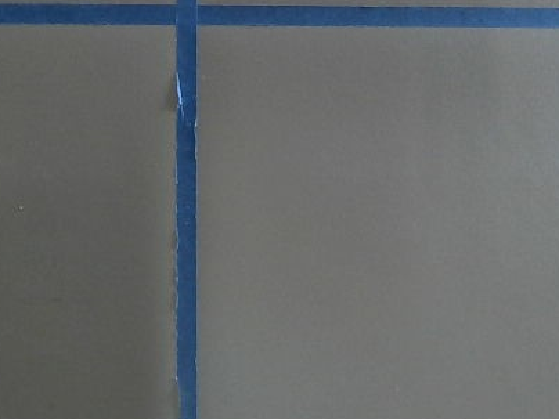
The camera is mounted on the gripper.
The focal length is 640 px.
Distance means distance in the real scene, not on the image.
- Please estimate how far pixel (161, 125) lies from pixel (386, 58).
- approx. 0.112 meters
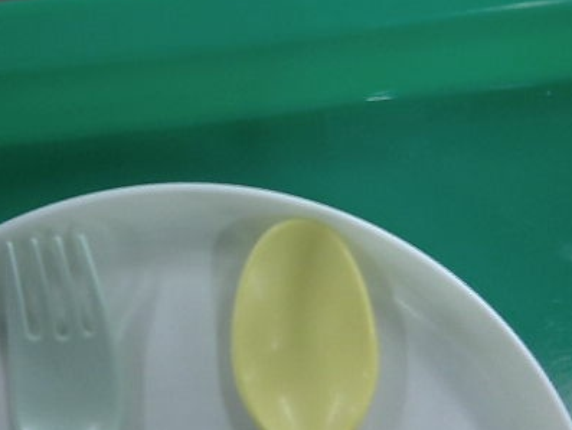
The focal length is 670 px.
- Please estimate how far pixel (545, 142) lies from pixel (558, 391).
- approx. 0.062 meters
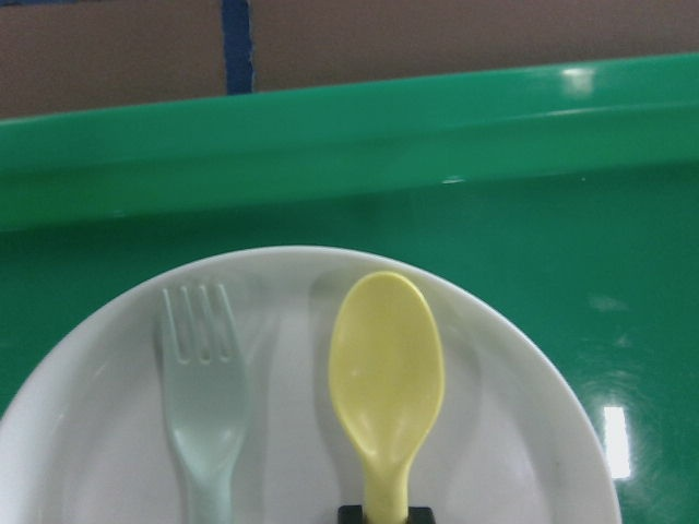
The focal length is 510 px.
- Please estimate how far pixel (493, 59) lies from pixel (375, 347).
- approx. 0.103 meters
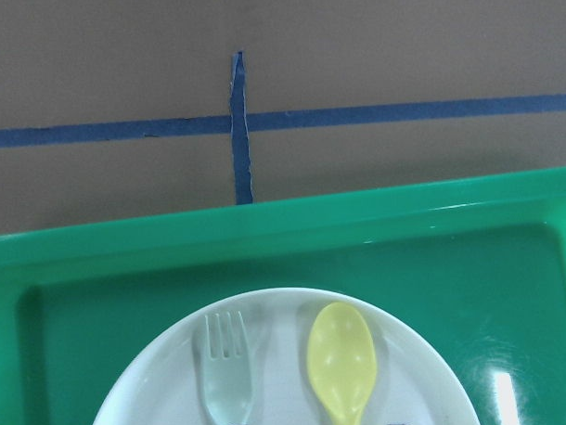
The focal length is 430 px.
- Please estimate how far pixel (365, 98) lies from pixel (179, 381).
- approx. 0.175 meters
